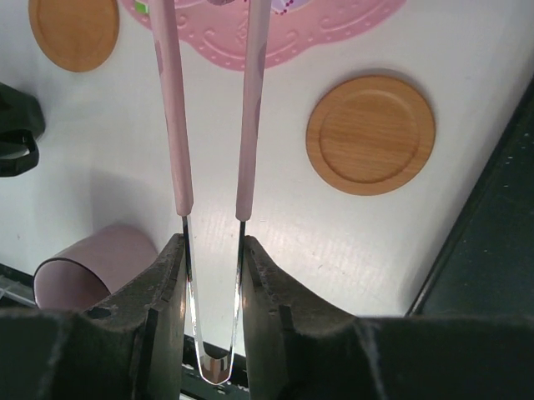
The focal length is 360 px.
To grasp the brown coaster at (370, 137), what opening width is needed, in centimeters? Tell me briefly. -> The brown coaster at (370, 137) is roughly 8.9cm across.
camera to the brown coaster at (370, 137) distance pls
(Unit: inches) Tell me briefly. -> The brown coaster at (370, 137) appears at a camera distance of 10.5in.
